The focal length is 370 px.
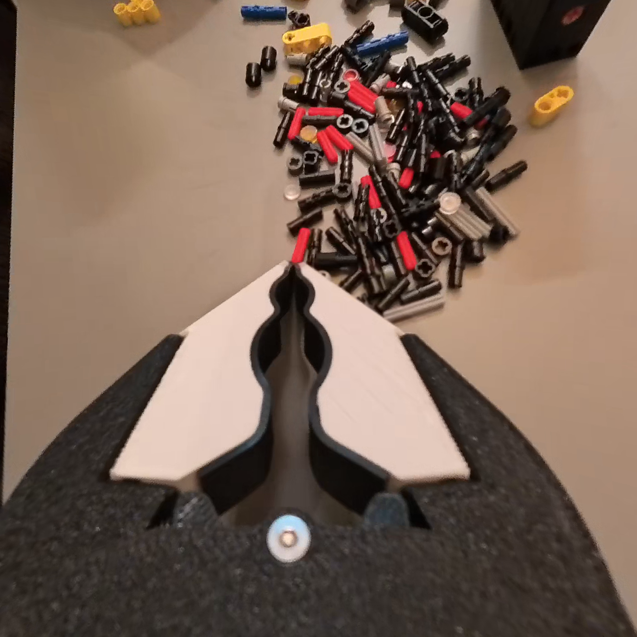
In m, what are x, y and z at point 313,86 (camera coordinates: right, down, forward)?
(-0.003, -0.108, 0.168)

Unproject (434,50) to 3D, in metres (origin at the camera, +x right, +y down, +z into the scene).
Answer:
(0.053, -0.125, 0.171)

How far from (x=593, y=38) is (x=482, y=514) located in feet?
0.670

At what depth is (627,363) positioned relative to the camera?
0.442 ft

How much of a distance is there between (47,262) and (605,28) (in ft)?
0.892

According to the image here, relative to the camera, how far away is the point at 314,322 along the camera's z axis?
0.337 ft

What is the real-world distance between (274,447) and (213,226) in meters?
0.098

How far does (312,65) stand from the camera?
6.70 inches

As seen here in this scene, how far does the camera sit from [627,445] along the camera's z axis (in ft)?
0.425

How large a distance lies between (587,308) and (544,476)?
9.7 cm

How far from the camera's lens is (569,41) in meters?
0.154

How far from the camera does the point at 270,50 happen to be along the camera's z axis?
174 millimetres

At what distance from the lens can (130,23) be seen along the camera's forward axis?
196 mm

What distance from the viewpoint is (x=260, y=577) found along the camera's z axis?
4.9cm

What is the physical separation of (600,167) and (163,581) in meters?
0.190

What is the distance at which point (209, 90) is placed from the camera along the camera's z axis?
7.14 inches

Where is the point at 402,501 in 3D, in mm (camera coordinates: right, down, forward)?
(13, 29, 62)

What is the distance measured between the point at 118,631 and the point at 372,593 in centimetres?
3.1
